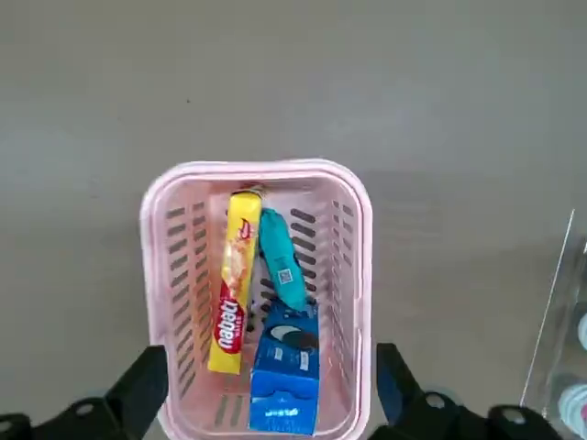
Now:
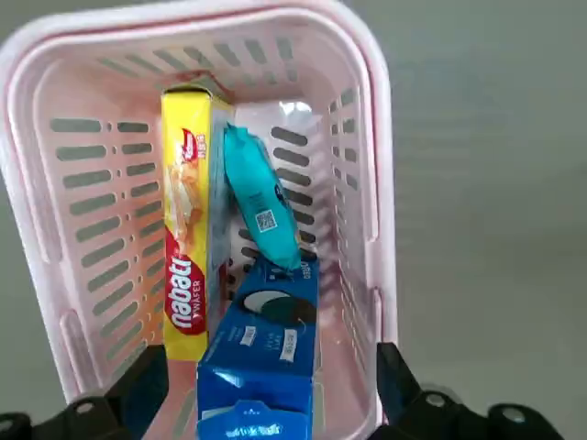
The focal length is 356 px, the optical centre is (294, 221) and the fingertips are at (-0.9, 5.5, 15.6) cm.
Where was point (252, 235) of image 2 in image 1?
[274, 285]
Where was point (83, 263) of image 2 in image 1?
[172, 301]
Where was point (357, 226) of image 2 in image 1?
[349, 289]
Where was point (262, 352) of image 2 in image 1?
[288, 364]
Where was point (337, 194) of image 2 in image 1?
[335, 260]
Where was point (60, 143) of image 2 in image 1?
[169, 226]
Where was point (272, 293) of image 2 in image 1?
[288, 327]
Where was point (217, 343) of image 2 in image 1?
[260, 357]
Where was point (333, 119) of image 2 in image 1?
[335, 212]
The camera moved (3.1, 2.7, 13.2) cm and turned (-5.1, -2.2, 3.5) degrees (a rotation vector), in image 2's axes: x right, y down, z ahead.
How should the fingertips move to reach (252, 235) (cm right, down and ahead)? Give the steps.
Match in image 1: (274, 285)
Lens distortion: small
Corrected for the turn = (274, 285) rotated by (5.1, 2.2, -3.5) degrees = (291, 253)
Parallax in x = 291 - 252 = 39 px
Pixels from centre = 291 - 294 = -3 px
Depth = (focal length * move right - pixels from centre * move ahead) / parallax = (356 * 3.1 - (-3) * 13.2) / 39 = (1103.6 - (-39.6)) / 39 = 1143.2 / 39 = 29.3 cm
Right of the camera = (x - centre x) * depth / focal length = (252 - 294) * 29.3 / 356 = -3.5 cm
Down from the camera = (y - centre y) * depth / focal length = (235 - 221) * 29.3 / 356 = 1.2 cm
From the fingertips = (right, down, depth) - fingertips = (-3.5, 1.2, 29.3) - (-0.9, 5.5, 15.6) = (-2.6, -4.3, 13.7) cm
Is that point where the fingertips would close? no
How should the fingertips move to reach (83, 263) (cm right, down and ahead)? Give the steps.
Match in image 1: (172, 301)
Lens distortion: small
Corrected for the turn = (172, 301) rotated by (5.1, 2.2, -3.5) degrees = (193, 274)
Parallax in x = 193 - 83 = 110 px
Pixels from centre = 193 - 294 = -101 px
Depth = (focal length * move right - pixels from centre * move ahead) / parallax = (356 * 3.1 - (-101) * 13.2) / 110 = (1103.6 - (-1333.2)) / 110 = 2436.8 / 110 = 22.2 cm
Right of the camera ~ -13.4 cm
Down from the camera ~ 2.6 cm
From the fingertips = (right, down, depth) - fingertips = (-13.4, 2.6, 22.2) - (-0.9, 5.5, 15.6) = (-12.5, -2.9, 6.6) cm
Is that point where the fingertips would close? no
